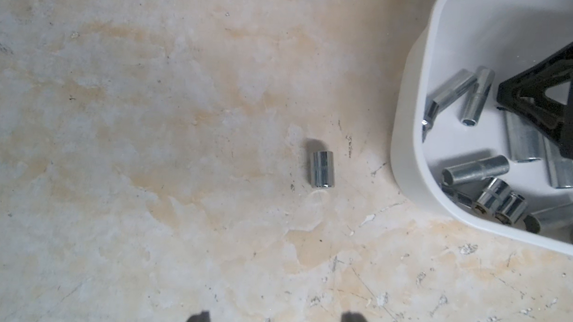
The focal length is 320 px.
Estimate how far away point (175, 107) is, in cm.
24.7
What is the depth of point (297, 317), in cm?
22.7
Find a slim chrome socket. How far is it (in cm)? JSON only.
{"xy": [478, 96], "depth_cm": 25.4}
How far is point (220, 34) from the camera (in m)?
0.260
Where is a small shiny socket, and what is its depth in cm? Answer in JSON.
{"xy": [321, 158], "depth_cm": 23.3}
